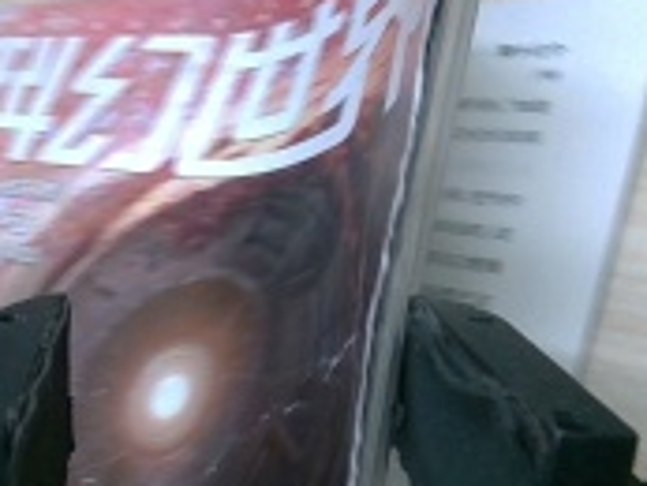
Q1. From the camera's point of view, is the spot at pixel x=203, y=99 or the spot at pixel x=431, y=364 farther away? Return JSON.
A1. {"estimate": "spot at pixel x=203, y=99"}

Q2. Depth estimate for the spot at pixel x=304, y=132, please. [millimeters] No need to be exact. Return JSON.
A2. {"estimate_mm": 190}

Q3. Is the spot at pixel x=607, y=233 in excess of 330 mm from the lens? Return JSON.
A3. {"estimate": false}

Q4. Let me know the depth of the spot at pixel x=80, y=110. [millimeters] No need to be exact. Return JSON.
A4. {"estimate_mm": 220}

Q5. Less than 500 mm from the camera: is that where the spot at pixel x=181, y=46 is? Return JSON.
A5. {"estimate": true}

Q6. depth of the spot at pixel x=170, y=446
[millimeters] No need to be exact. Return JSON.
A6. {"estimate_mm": 161}

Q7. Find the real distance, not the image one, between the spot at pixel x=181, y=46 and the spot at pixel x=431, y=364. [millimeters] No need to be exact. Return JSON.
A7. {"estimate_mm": 152}

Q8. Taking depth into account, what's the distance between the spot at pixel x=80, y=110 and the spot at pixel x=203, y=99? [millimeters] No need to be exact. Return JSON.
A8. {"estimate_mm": 39}

